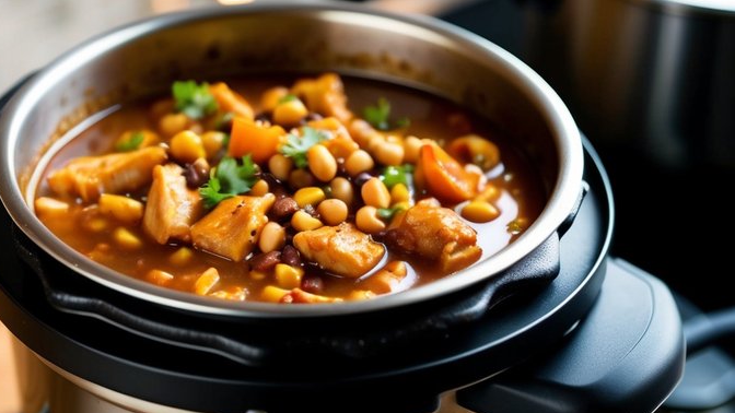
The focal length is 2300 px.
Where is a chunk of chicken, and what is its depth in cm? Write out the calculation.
Position in the image: (106, 173)
Edge pixels: (50, 185), (167, 155)
Span in pixels = √((167 − 50)² + (185 − 155)²) = 121 px
Real span ≈ 5.0 cm
Depth = focal length × real span ÷ span in pixels = 2300 × 5.0 ÷ 121 = 95.0 cm
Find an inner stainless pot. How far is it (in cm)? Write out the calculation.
Position in the image: (276, 54)
Edge pixels: (4, 114), (567, 109)
Span in pixels = √((567 − 4)² + (114 − 109)²) = 563 px
Real span ≈ 24.7 cm
Depth = focal length × real span ÷ span in pixels = 2300 × 24.7 ÷ 563 = 100.9 cm
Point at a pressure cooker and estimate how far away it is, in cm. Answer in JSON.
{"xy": [292, 406], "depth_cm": 82.7}
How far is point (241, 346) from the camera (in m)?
0.824
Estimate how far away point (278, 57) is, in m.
1.046
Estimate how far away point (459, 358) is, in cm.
83.3
